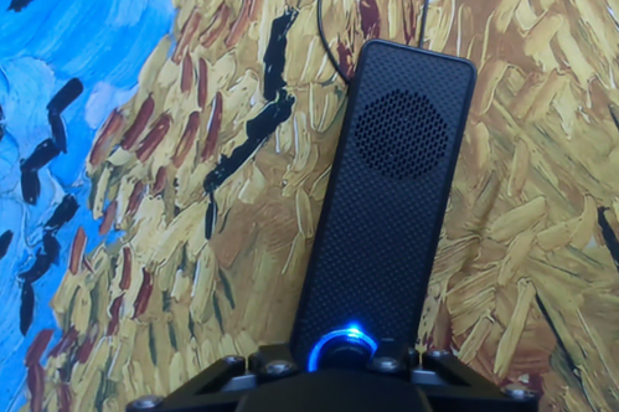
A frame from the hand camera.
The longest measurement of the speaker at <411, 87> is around 142mm.
